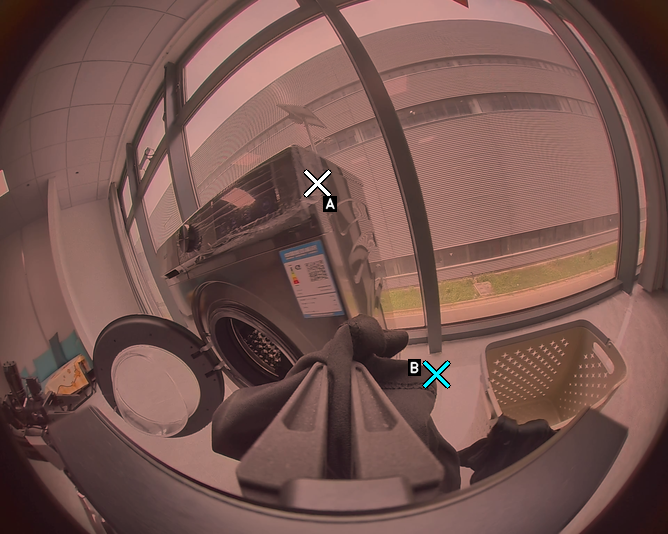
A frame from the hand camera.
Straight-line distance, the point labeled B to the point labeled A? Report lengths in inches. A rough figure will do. around 35 inches
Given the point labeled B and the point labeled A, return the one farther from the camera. the point labeled B
